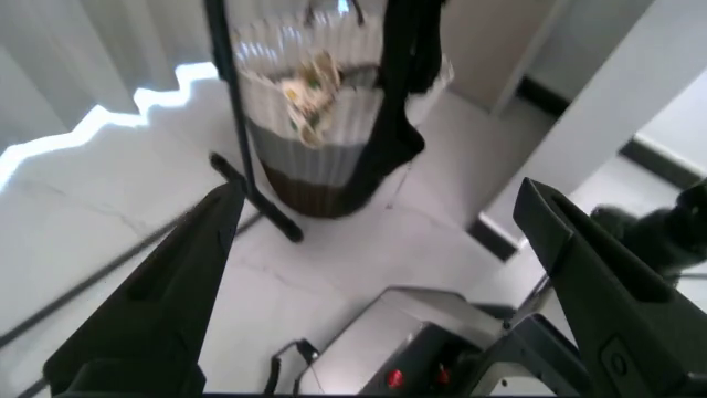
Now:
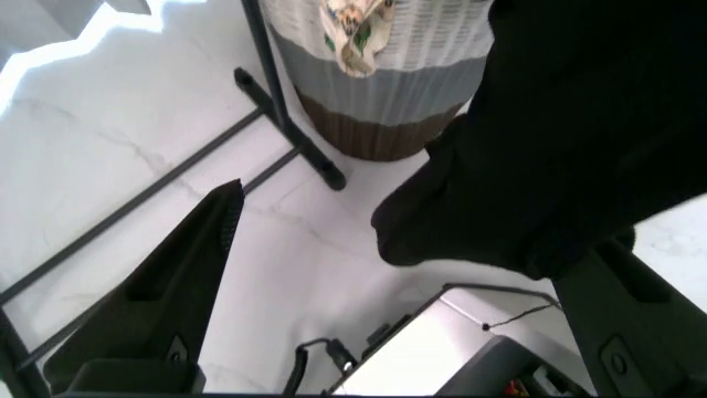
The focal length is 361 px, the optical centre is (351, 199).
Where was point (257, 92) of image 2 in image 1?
[230, 171]
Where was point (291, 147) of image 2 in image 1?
[257, 212]
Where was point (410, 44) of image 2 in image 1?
[346, 128]
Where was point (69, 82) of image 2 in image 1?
[63, 166]
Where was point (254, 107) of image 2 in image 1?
[226, 182]
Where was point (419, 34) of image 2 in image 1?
[351, 122]
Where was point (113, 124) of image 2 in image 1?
[102, 198]
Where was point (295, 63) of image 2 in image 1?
[265, 145]
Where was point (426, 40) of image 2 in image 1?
[356, 125]
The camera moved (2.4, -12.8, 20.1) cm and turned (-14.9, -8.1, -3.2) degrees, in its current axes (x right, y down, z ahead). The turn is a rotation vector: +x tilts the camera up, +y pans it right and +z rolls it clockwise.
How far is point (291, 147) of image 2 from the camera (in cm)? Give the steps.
In image 1: (257, 212)
Lens distortion: small
Corrected for the turn = (257, 212) rotated by (14.9, 8.1, 3.2) degrees = (310, 114)
Disparity in y = 114 - 147 = -33 px
Pixels from centre = 114 - 199 = -85 px
Depth = (focal length × move down - pixels from centre × move ahead) / disparity = (361 × (-12.8) - (-85) × 20.1) / (-33) = (-4620.8 - (-1708.5)) / (-33) = -2912.3 / (-33) = 88.3 cm
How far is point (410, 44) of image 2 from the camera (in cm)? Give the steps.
In image 1: (346, 128)
Lens distortion: small
Corrected for the turn = (346, 128) rotated by (14.9, 8.1, 3.2) degrees = (407, 23)
Disparity in y = 23 - 44 = -21 px
Pixels from centre = 23 - 199 = -176 px
Depth = (focal length × move down - pixels from centre × move ahead) / disparity = (361 × (-12.8) - (-176) × 20.1) / (-21) = (-4620.8 - (-3537.6)) / (-21) = -1083.2 / (-21) = 51.6 cm
